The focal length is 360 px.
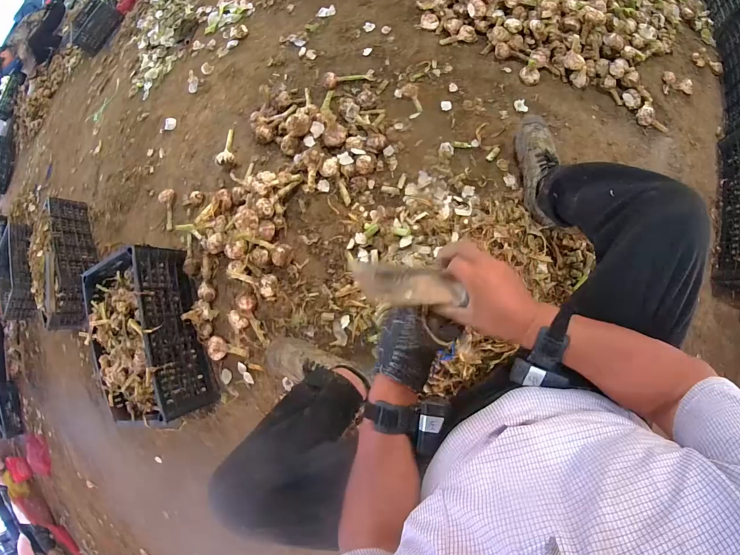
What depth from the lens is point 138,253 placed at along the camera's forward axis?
715mm

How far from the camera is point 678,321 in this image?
0.944 feet

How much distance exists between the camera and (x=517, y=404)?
1.163 ft

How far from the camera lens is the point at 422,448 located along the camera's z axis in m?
0.38

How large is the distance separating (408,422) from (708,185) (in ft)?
2.83

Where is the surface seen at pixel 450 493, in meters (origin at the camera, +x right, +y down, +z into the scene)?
(0.067, 0.197, 0.272)

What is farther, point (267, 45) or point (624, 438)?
point (267, 45)

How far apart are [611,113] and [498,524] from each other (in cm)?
88.3

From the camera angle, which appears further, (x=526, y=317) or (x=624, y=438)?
(x=526, y=317)

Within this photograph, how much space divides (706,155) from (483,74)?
61.6 cm

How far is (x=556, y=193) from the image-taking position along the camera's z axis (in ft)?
1.85

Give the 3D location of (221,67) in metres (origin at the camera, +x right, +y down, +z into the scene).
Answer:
(-0.477, -0.633, 0.879)

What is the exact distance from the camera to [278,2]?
0.84m

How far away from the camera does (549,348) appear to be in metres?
0.35

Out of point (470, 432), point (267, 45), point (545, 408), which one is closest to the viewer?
point (545, 408)

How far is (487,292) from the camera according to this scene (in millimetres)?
368

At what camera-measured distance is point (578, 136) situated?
2.242 ft

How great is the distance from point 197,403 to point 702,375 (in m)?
0.99

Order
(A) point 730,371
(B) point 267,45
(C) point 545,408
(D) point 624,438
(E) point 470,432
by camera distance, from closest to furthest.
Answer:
1. (D) point 624,438
2. (C) point 545,408
3. (E) point 470,432
4. (A) point 730,371
5. (B) point 267,45

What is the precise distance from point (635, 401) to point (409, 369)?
26.9 cm

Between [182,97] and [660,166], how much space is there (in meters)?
1.35

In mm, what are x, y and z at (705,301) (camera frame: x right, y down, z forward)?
(775, 56, 545)

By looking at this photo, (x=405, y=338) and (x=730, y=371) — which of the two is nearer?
(x=405, y=338)
